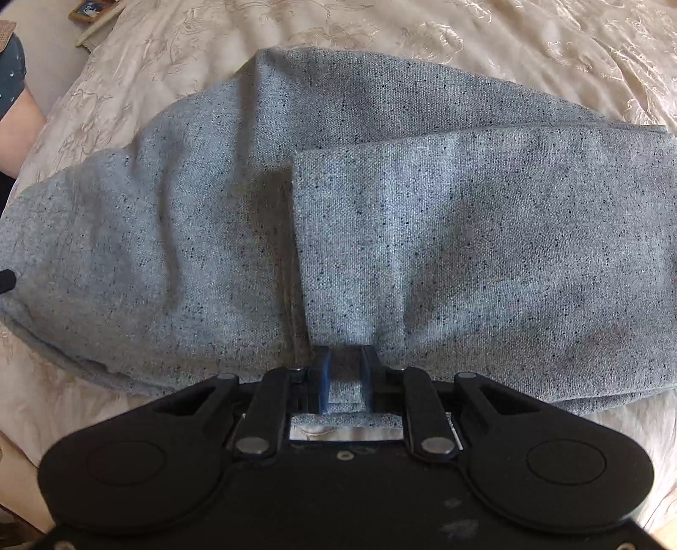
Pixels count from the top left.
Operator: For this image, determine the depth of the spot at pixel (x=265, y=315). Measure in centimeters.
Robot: roughly 15.3 cm
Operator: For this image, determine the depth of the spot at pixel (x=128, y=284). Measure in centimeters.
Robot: roughly 17.1 cm
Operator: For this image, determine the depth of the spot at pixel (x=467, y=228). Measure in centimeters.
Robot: roughly 13.5 cm
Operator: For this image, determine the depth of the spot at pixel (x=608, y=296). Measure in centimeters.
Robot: roughly 12.3 cm
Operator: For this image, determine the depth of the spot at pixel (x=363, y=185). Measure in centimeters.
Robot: roughly 13.7 cm
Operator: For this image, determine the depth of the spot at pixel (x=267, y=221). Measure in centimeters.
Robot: roughly 17.3 cm
